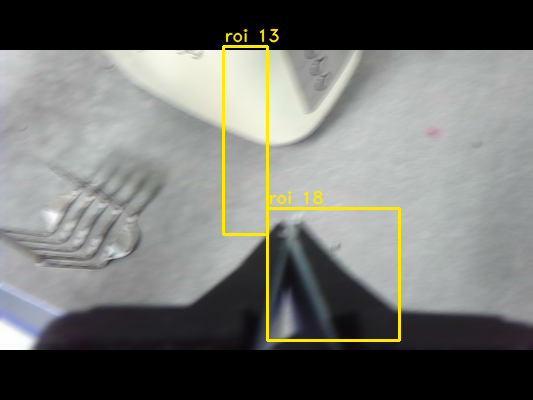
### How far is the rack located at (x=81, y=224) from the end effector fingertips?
33.9 centimeters.

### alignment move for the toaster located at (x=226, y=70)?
Left 4.6 centimeters, then up 2.5 centimeters.

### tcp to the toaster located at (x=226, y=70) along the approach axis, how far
15.4 centimeters.

